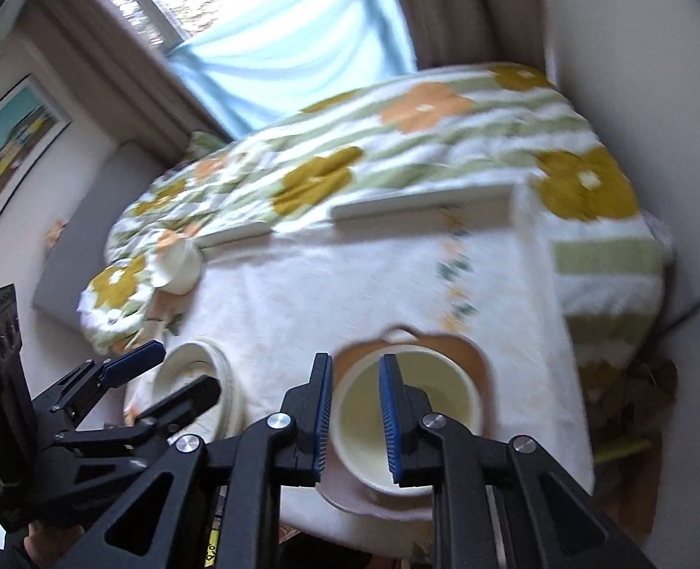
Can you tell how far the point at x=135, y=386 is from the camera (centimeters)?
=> 45.0 cm.
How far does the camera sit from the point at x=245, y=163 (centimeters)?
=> 103.9 cm.
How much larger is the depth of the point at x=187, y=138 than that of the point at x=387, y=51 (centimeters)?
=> 32.9 cm.
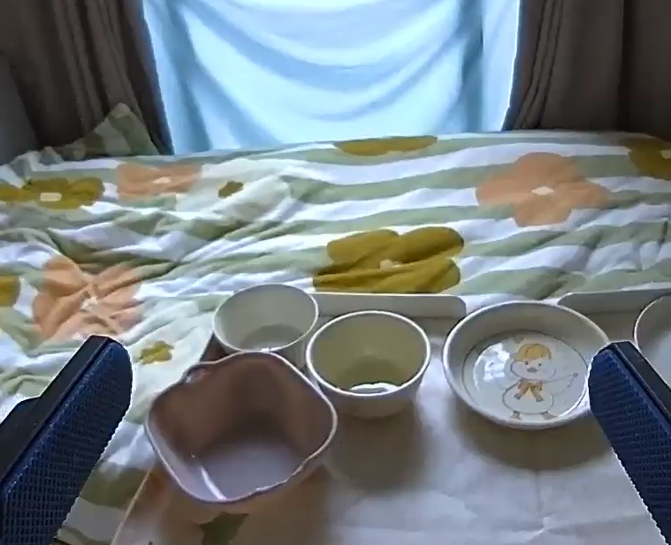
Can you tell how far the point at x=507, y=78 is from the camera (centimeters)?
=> 154.4 cm.
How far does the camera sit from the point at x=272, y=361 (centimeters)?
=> 51.4 cm.
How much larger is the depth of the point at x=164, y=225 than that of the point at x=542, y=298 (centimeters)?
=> 25.7 cm.
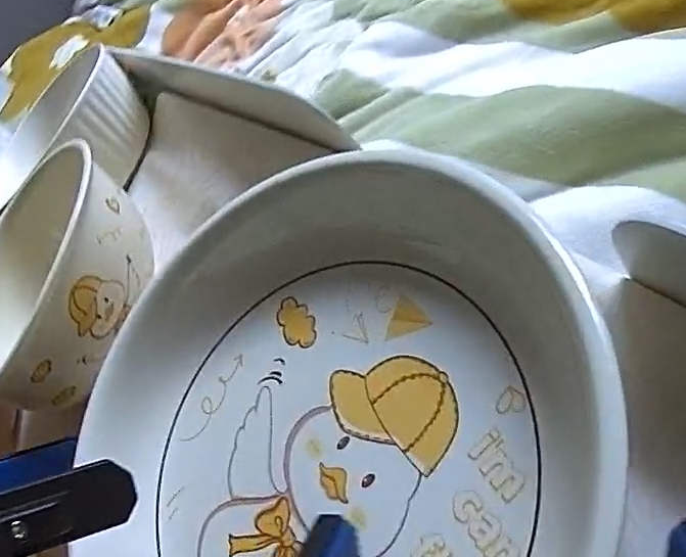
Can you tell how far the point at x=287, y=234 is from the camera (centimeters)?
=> 19.4 cm.
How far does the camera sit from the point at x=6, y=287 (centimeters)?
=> 28.2 cm.
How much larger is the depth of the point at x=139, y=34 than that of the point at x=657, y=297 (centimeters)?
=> 76.6 cm.
